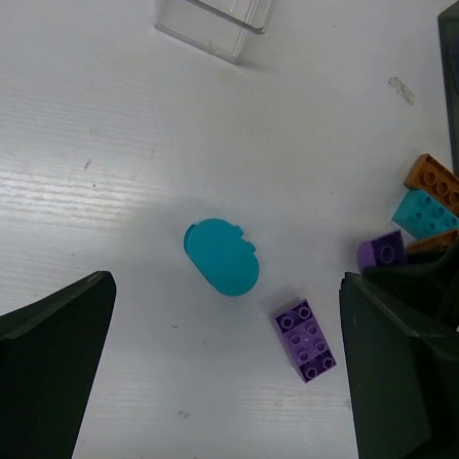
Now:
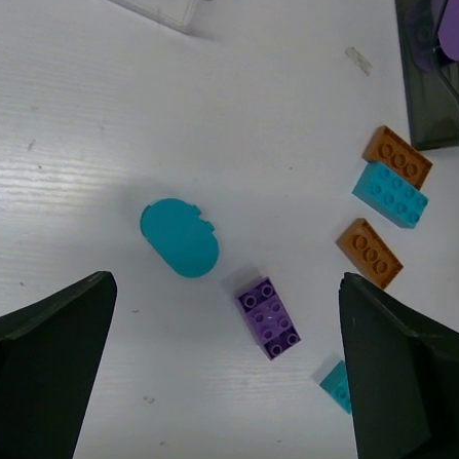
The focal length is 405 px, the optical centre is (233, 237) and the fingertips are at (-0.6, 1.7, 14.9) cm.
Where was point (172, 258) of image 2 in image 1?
[213, 276]
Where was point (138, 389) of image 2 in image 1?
[172, 403]
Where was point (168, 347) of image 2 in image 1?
[205, 363]
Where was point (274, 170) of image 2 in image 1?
[315, 195]
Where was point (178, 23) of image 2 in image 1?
[228, 54]
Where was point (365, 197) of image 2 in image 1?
[405, 224]
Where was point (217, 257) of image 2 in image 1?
[257, 277]
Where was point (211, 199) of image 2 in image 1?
[253, 221]
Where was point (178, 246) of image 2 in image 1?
[219, 265]
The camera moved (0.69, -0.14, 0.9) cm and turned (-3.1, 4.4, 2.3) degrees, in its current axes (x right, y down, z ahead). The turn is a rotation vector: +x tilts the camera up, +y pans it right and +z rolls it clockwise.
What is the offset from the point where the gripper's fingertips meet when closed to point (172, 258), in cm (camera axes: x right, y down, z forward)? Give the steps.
Match in image 1: (213, 276)
Lens distortion: small
Without the rotation = (213, 276) rotated by (3.1, -4.4, -2.3) degrees = (183, 256)
Shift in x = 183 - 172 = 11 px
Pixels from centre = 183 - 233 = -50 px
Depth = (focal length × move right - pixels from centre × move ahead) / shift = (405 × 0.69 - (-50) × 0.9) / 11 = (279.45 - (-45)) / 11 = 324.45 / 11 = 29.5 cm
Right of the camera = (x - centre x) × depth / focal length = (172 - 233) × 29.5 / 405 = -4.4 cm
Down from the camera = (y - centre y) × depth / focal length = (258 - 237) × 29.5 / 405 = 1.5 cm
Offset = (right, down, depth) - fingertips = (-4.4, 1.5, 29.5) - (-0.6, 1.7, 14.9) = (-3.8, -0.2, 14.6) cm
Between the fingers? no
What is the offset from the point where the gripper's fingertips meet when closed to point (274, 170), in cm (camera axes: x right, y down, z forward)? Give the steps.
Match in image 1: (315, 195)
Lens distortion: small
Without the rotation = (315, 195) rotated by (3.1, -4.4, -2.3) degrees = (281, 171)
Shift in x = 281 - 274 = 7 px, too small to triangulate
Depth ≈ 33.7 cm
Right of the camera = (x - centre x) × depth / focal length = (274 - 233) × 33.7 / 405 = 3.4 cm
Down from the camera = (y - centre y) × depth / focal length = (170 - 237) × 33.7 / 405 = -5.6 cm
Offset = (right, down, depth) - fingertips = (3.4, -5.6, 33.7) - (-0.6, 1.7, 14.9) = (4.0, -7.3, 18.8) cm
Between the fingers? no
